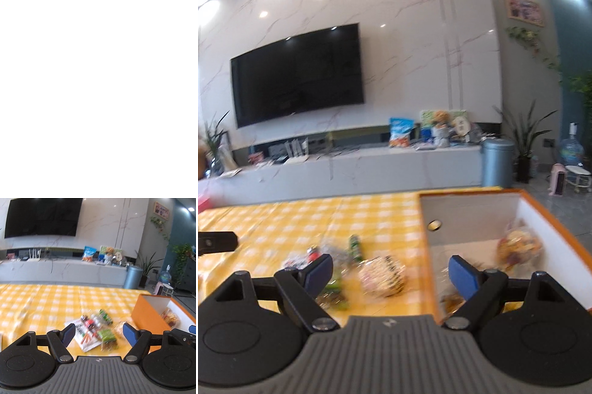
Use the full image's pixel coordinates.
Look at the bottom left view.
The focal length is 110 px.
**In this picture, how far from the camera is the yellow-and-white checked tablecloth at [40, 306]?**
about 0.41m

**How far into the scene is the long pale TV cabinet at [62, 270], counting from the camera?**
about 1.47m

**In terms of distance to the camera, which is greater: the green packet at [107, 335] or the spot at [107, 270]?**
the spot at [107, 270]

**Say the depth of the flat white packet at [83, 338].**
about 0.31m

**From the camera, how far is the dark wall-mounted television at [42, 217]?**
about 1.15m

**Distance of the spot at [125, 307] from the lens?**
about 0.52m

